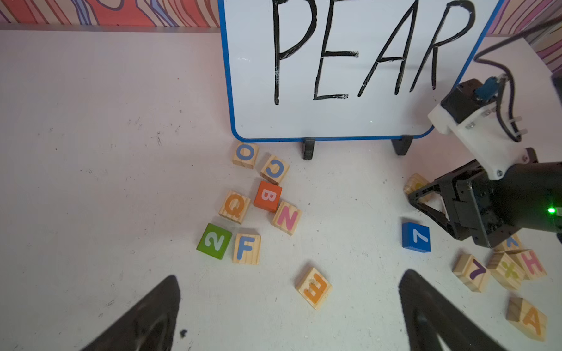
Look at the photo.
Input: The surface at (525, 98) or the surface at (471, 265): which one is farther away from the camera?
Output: surface at (525, 98)
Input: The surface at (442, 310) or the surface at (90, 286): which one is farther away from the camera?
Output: surface at (90, 286)
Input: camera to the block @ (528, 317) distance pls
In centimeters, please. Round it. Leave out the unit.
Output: 26
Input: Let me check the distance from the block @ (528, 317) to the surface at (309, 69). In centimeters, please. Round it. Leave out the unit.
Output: 38
